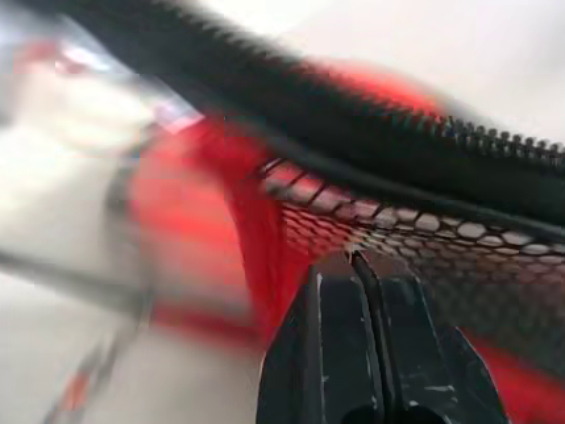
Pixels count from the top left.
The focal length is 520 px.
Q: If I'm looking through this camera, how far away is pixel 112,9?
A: 9.3 centimetres
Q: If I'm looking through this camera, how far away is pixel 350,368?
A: 6.3 centimetres
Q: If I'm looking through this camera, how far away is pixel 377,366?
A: 6.4 centimetres
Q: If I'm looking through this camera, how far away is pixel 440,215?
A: 9.4 centimetres
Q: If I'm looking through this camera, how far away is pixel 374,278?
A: 7.6 centimetres
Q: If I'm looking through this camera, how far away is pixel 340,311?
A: 7.0 centimetres
